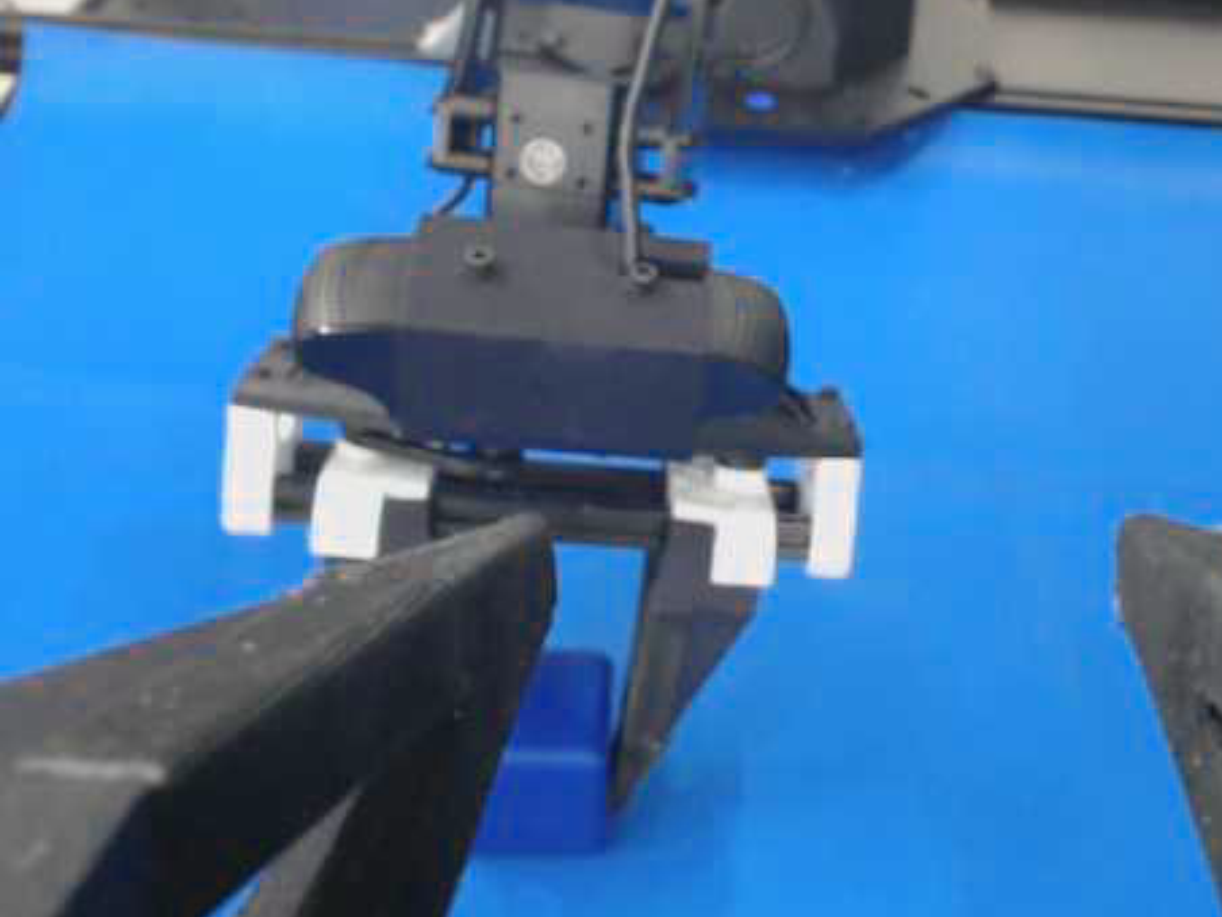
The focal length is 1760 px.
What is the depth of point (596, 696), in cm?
44.5
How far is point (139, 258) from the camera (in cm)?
62.9
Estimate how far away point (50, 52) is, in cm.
73.0
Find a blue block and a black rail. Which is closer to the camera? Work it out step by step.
Blue block: pixel (544, 753), depth ≈ 43.3 cm
Black rail: pixel (1217, 58), depth ≈ 84.9 cm
Comparison: 43.3 < 84.9
Closer to the camera: blue block
